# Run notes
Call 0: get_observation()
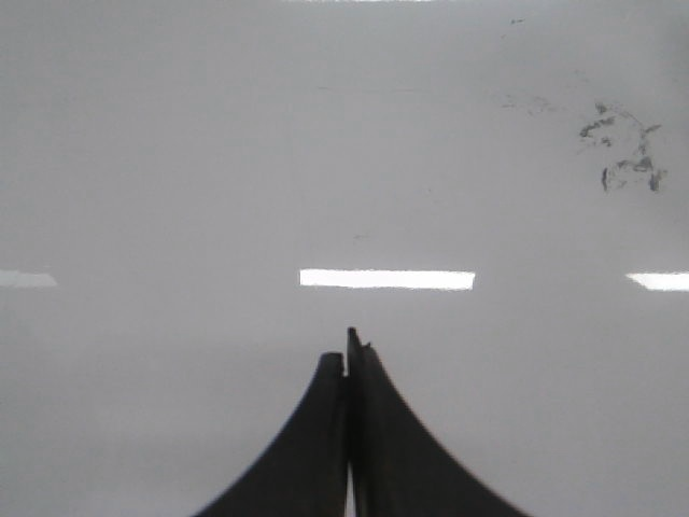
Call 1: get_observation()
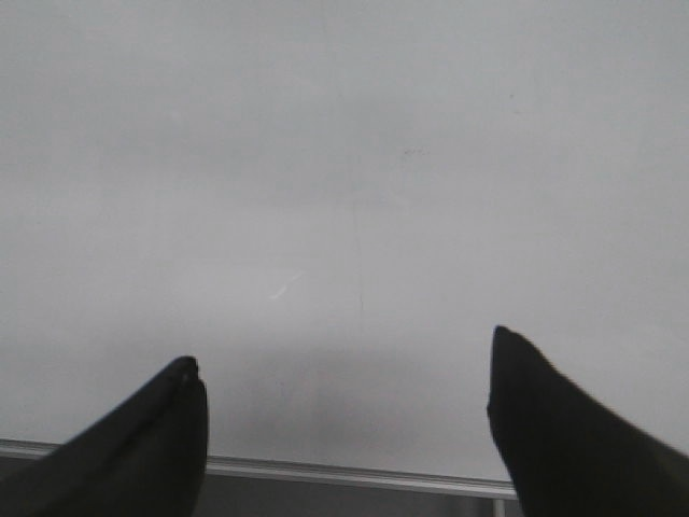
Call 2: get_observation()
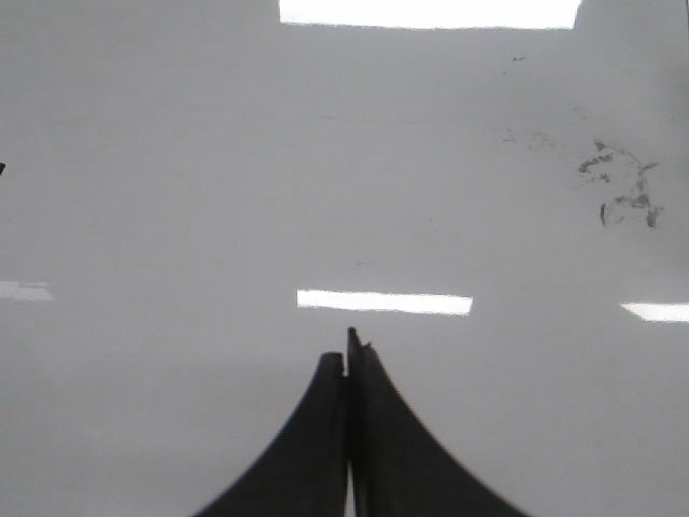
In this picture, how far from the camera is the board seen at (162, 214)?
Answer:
Approximately 343 mm
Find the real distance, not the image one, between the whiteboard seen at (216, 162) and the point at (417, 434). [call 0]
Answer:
Approximately 290 mm
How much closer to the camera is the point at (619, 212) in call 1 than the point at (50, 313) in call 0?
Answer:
54 mm
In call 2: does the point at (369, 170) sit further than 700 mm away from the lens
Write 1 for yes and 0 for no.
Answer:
0
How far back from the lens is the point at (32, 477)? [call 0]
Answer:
Approximately 321 mm
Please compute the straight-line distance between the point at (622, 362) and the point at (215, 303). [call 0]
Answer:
Approximately 252 mm
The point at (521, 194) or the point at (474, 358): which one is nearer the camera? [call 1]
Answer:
The point at (521, 194)
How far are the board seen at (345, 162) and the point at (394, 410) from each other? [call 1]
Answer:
Approximately 177 mm
